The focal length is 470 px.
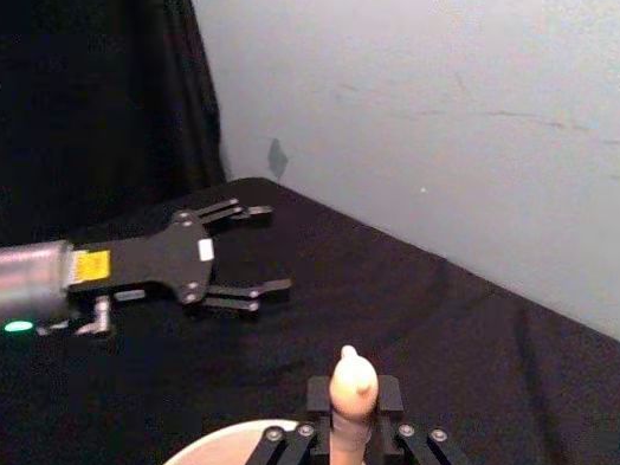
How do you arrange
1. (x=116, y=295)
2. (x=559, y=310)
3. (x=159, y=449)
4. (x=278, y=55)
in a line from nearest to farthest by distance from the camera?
1. (x=116, y=295)
2. (x=159, y=449)
3. (x=559, y=310)
4. (x=278, y=55)

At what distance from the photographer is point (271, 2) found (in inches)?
25.79

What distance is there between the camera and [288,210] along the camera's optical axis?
0.712 m

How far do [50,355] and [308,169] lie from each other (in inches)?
16.88

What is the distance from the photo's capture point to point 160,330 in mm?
479

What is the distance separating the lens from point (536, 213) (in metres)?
0.423

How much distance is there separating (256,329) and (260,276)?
102 mm

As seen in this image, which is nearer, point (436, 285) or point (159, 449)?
point (159, 449)

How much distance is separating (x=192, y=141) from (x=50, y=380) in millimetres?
590

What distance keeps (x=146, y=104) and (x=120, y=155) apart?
108 millimetres

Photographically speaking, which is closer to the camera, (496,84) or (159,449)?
(159,449)

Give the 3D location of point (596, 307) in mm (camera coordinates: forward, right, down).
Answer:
(403, 258, 67)

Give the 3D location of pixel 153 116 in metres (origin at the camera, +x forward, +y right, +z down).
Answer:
(0.910, -0.300, -0.222)

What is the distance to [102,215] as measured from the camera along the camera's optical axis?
0.905 meters

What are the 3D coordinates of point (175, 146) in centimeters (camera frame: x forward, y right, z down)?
(93.4, -26.4, -17.0)

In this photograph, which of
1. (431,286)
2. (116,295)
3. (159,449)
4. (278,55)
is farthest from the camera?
(278,55)

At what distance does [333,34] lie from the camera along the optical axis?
1.881ft

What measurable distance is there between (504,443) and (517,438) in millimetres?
11

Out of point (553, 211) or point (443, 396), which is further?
point (553, 211)

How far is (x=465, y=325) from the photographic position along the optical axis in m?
0.428

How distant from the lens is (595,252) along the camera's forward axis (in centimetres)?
38.8

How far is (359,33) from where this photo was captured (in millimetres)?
536

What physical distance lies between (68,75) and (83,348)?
1.784ft
